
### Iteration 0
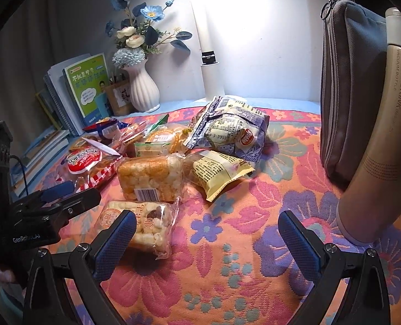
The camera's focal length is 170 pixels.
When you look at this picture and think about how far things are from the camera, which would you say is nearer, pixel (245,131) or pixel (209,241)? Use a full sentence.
When pixel (245,131) and pixel (209,241) are compared by distance to the camera, the closer is pixel (209,241).
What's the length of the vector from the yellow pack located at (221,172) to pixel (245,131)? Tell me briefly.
Straight-line distance, the yellow pack located at (221,172) to pixel (245,131): 59mm.

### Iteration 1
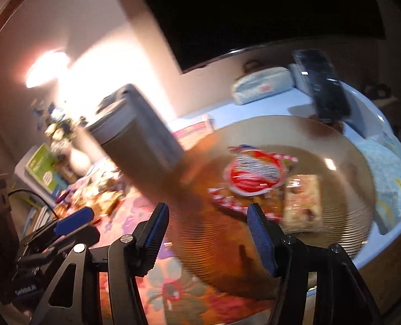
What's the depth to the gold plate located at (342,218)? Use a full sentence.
Looking through the camera, the gold plate located at (342,218) is about 147mm away.
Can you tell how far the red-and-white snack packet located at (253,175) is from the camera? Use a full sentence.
The red-and-white snack packet located at (253,175) appears at a camera distance of 207mm.
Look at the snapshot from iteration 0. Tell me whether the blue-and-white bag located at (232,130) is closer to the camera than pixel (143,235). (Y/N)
N
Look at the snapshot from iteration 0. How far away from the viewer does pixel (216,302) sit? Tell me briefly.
The photo places pixel (216,302) at a depth of 100mm.
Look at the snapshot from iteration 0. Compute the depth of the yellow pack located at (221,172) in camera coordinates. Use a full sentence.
From the lens, the yellow pack located at (221,172) is about 177mm away.
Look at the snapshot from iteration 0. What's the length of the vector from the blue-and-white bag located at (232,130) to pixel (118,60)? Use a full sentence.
The blue-and-white bag located at (232,130) and pixel (118,60) sit about 396mm from each other.
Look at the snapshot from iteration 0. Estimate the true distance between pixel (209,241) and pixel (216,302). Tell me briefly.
As the crow flies, pixel (209,241) to pixel (216,302) is 60mm.
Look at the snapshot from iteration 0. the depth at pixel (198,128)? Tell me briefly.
Pixel (198,128) appears at a camera distance of 228mm.
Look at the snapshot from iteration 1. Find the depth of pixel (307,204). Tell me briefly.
The z-distance from the camera to pixel (307,204) is 165mm.
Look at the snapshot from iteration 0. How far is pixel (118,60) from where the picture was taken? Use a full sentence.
The distance from the camera to pixel (118,60) comes out to 366mm.
